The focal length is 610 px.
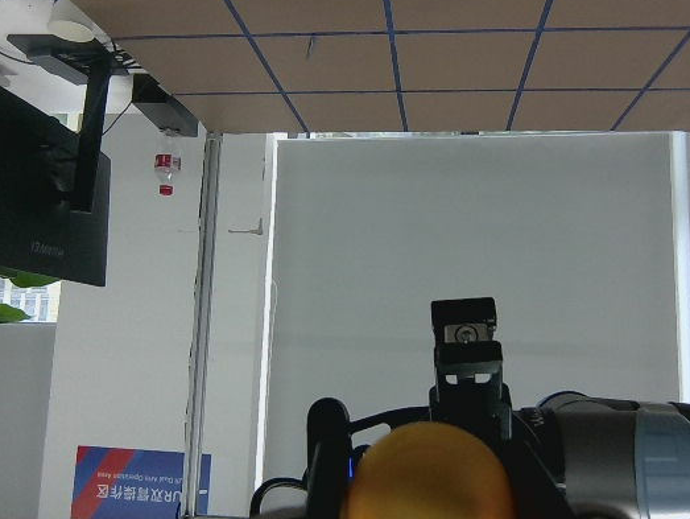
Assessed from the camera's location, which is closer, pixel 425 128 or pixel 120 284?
pixel 425 128

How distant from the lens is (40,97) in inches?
59.66

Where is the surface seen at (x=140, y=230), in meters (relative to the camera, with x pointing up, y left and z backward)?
(0.122, 0.856, -2.627)

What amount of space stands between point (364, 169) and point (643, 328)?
50.34 inches

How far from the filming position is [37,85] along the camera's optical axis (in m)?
1.45

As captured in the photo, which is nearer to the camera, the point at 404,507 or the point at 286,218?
the point at 404,507

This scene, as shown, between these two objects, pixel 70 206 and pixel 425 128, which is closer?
pixel 70 206

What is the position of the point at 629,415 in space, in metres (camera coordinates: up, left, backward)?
(-0.108, -0.198, -0.417)

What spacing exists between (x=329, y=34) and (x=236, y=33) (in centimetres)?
15.2

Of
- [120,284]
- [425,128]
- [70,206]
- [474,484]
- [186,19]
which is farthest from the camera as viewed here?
[120,284]

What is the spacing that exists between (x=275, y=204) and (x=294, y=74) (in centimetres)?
147.3

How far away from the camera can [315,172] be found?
2611 millimetres

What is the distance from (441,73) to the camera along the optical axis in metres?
1.13

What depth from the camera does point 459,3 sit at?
2.941 feet

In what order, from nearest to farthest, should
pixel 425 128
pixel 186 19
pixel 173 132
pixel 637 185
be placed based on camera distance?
pixel 186 19 < pixel 425 128 < pixel 173 132 < pixel 637 185

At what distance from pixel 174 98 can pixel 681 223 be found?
6.424ft

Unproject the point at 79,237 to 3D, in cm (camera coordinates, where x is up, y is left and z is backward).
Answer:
(4.8, 56.4, -134.2)

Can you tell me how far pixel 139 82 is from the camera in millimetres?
1350

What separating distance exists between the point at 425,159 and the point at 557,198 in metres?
0.56

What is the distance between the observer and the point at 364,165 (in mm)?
2581

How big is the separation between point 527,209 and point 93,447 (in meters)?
2.00

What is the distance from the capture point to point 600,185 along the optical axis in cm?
241.9

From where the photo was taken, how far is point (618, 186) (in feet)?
7.90
